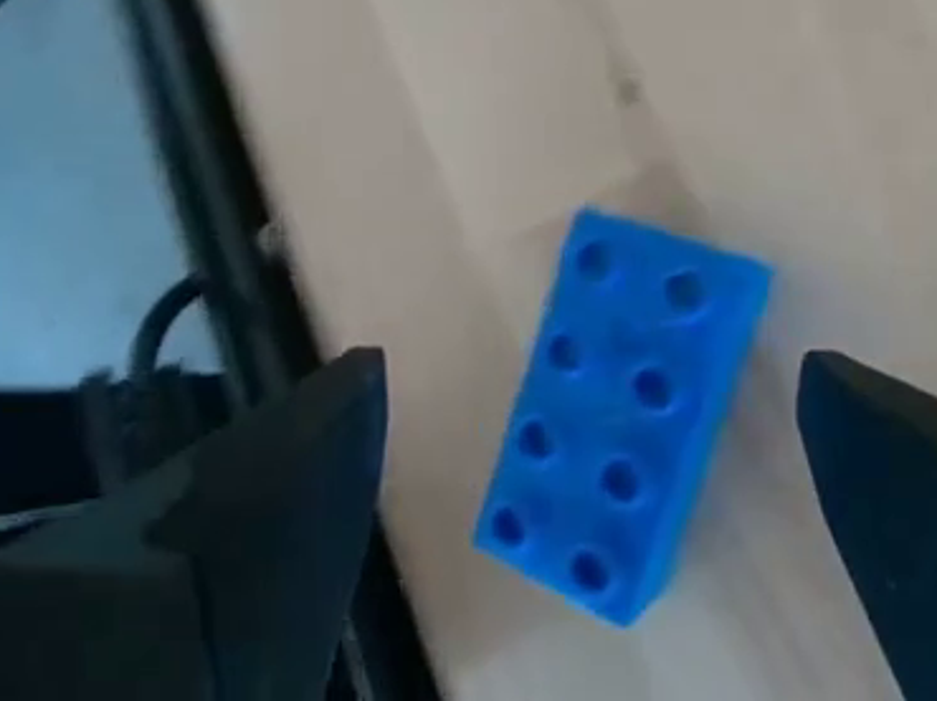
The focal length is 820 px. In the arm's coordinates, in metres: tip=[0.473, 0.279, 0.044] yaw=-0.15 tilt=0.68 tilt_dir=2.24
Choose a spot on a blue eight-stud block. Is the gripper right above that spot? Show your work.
Blue eight-stud block: at (619, 418)
Going straight down, the gripper lands at: (671, 372)
Error right in the picture: about -0.009 m
Error up in the picture: about -0.007 m
Picture right, in the arm's axes = (cos(yaw), sin(yaw)) = (cos(-0.15), sin(-0.15)) = (0.989, -0.149)
Picture up, in the arm's axes = (-sin(yaw), cos(yaw)) = (0.149, 0.989)
Move = error right * picture right + error up * picture up = -0.009 * (0.989, -0.149) + (-0.007) * (0.149, 0.989) = (-0.010, -0.006) m
New position = tip + move = (0.473, 0.279) + (-0.010, -0.006) = (0.463, 0.273) m
Distance to move = sqrt((-0.010)^2 + (-0.006)^2) = 0.012 m
Lined up (within 0.02 m)? 0.012 < 0.02, so yes
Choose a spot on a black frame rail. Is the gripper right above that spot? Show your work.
Black frame rail: at (183, 92)
Going straight down, the gripper lands at: (671, 372)
Error right in the picture: about -0.141 m
Error up in the picture: about 0.070 m
Picture right, in the arm's axes = (cos(yaw), sin(yaw)) = (cos(-0.15), sin(-0.15)) = (0.989, -0.149)
Picture up, in the arm's axes = (-sin(yaw), cos(yaw)) = (0.149, 0.989)
Move = error right * picture right + error up * picture up = -0.141 * (0.989, -0.149) + 0.070 * (0.149, 0.989) = (-0.129, 0.090) m
New position = tip + move = (0.473, 0.279) + (-0.129, 0.090) = (0.344, 0.369) m
Distance to move = sqrt((-0.129)^2 + 0.090^2) = 0.157 m
Lined up (within 0.02 m)? 0.157 >= 0.02, so no
